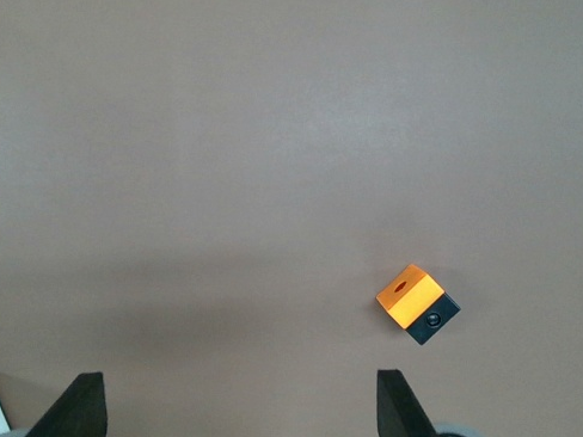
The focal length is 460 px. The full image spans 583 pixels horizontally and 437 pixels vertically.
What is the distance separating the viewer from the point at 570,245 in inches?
26.46

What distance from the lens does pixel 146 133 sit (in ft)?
2.111

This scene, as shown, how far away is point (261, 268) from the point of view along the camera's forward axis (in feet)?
2.184

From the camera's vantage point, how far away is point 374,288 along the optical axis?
672 mm

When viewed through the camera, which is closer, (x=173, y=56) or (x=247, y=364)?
(x=173, y=56)

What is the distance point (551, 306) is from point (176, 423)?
575 mm

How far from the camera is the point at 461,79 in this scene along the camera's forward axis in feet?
2.121

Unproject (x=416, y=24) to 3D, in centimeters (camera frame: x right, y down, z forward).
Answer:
(17.2, -26.8, 63.8)

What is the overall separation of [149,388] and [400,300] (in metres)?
0.387

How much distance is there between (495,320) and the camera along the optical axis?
681 millimetres

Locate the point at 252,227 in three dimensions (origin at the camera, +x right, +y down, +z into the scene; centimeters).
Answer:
(-5.6, 1.3, 66.0)

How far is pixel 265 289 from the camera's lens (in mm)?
669

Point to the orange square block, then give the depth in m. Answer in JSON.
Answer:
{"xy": [417, 301], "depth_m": 0.598}

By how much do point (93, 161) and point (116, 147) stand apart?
0.039m

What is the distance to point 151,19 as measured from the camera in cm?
62.8

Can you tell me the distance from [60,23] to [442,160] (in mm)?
571

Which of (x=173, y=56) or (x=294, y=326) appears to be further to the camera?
(x=294, y=326)
